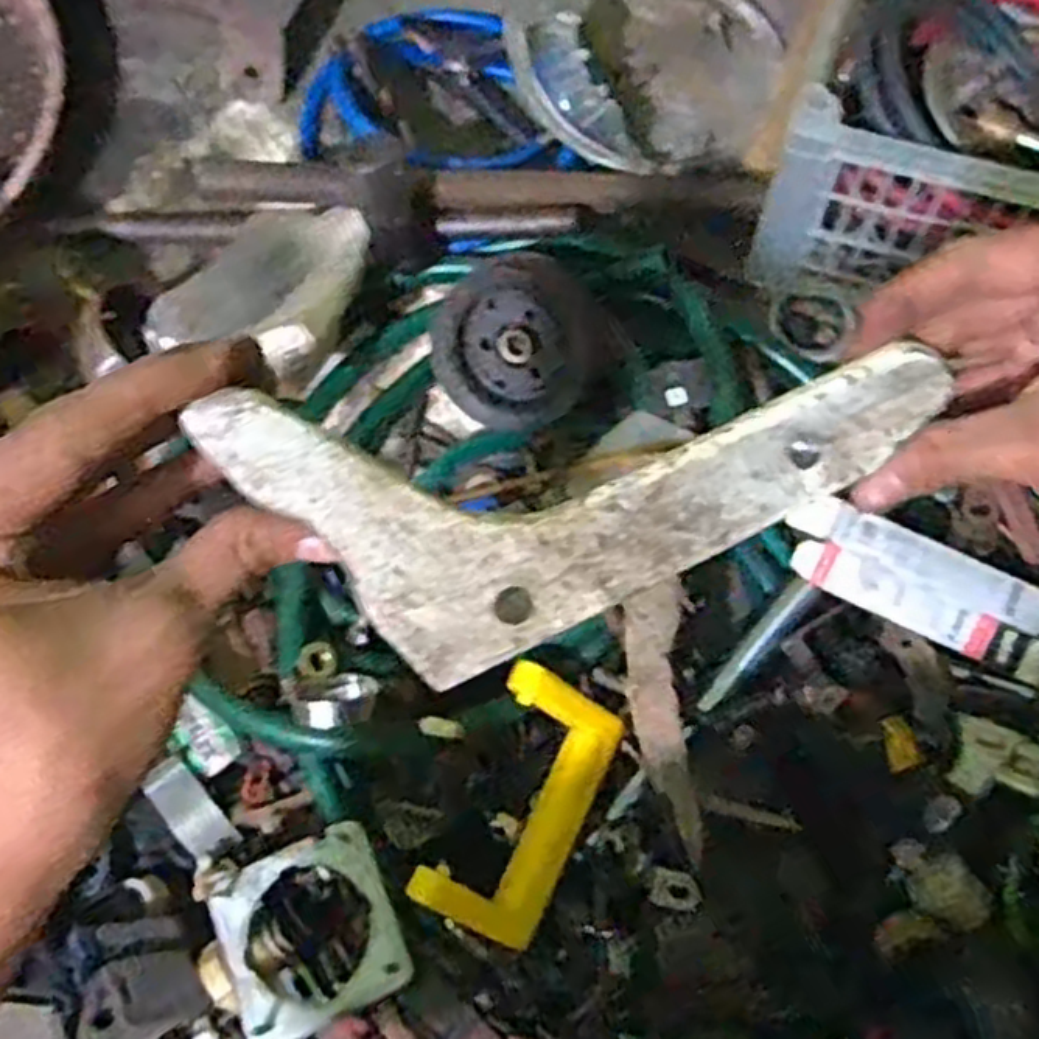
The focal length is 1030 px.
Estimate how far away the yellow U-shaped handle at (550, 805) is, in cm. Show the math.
Edge pixels: (576, 688), (460, 928)
Real size ≈ 14.1 cm
Size in the image = √((576 − 460)² + (928 − 688)²) = 267 px
Distance = focal length × real size / size in the image = 1030 × 14.1 / 267 = 54.4 cm
